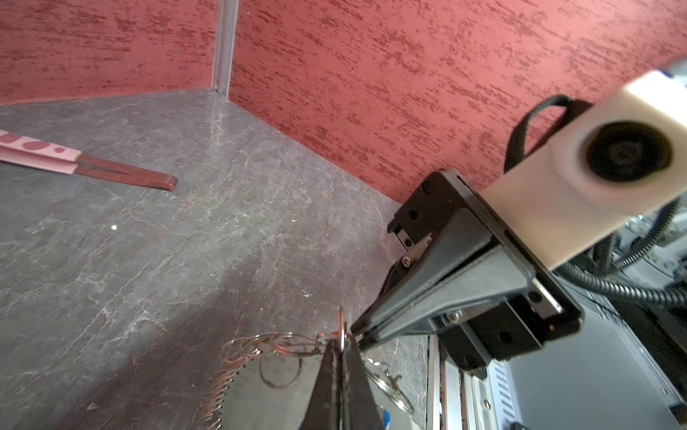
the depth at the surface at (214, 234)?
0.34m from the camera.
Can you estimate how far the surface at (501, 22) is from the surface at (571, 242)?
I get 0.56m.
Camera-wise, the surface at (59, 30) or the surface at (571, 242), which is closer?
The nearer one is the surface at (571, 242).
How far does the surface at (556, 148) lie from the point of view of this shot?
I'd estimate 0.09m.
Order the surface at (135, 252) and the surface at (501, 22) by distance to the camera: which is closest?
The surface at (135, 252) is in front.
